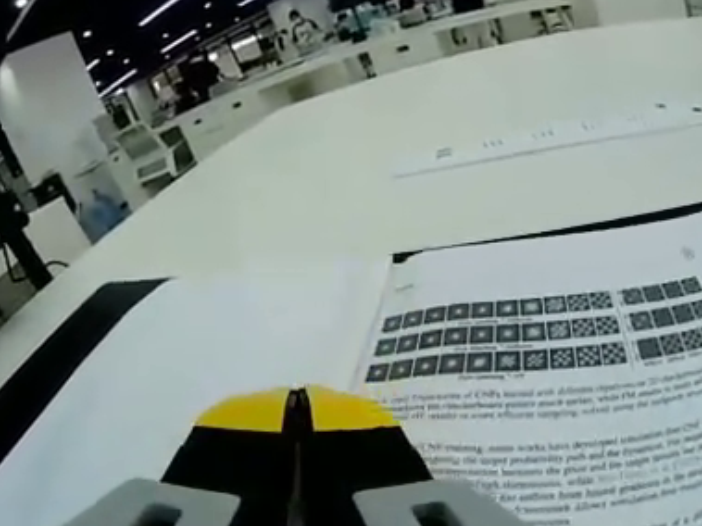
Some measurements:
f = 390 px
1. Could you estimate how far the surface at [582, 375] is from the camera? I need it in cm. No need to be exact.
10 centimeters
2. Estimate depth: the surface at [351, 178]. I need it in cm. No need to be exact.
33 centimeters
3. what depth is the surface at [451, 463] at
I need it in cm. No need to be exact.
10 centimeters
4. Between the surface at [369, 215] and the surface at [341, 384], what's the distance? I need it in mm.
147 millimeters
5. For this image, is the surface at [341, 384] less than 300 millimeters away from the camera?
Yes
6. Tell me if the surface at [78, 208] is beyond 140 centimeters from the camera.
Yes
